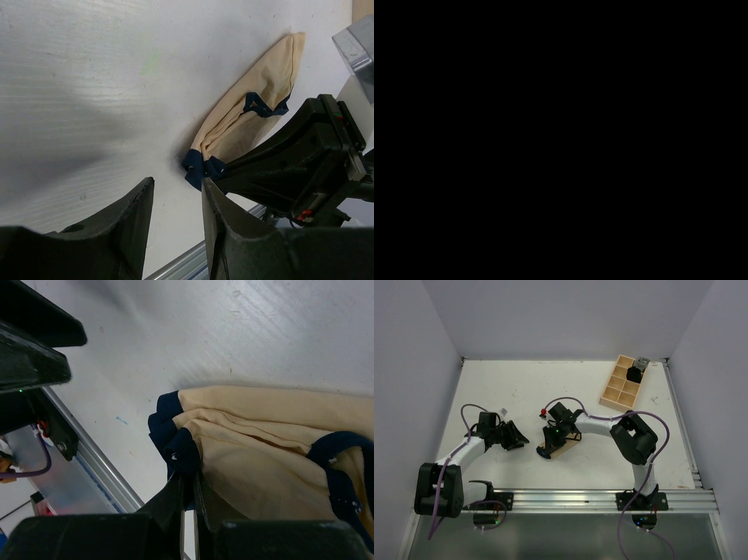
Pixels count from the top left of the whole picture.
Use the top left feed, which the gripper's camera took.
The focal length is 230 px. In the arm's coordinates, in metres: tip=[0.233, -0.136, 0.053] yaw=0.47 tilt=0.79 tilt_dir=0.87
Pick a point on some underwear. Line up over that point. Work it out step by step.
Underwear: pixel (251, 117)
Going straight down, the gripper lands at: (138, 149)
Offset right in the image ≈ 0.130 m
Offset up in the image ≈ -0.008 m (measured parallel to the ground, though from here the point appears above the landing spot)
Image right, in the arm's axes = (cos(yaw), sin(yaw)) = (cos(0.47), sin(0.47)) = (0.892, 0.453)
Image up, in the arm's axes = (-sin(yaw), cos(yaw)) = (-0.453, 0.892)
Move = offset right × image right + offset up × image up = 0.130 × (0.892, 0.453) + (-0.008) × (-0.453, 0.892) = (0.120, 0.052) m
Target = tip + move = (0.233, -0.136) + (0.120, 0.052) = (0.353, -0.084) m
Distance to move = √(0.120² + 0.052²) = 0.131 m
Lined up already (within 0.02 m)? 0.131 ≥ 0.02, so no
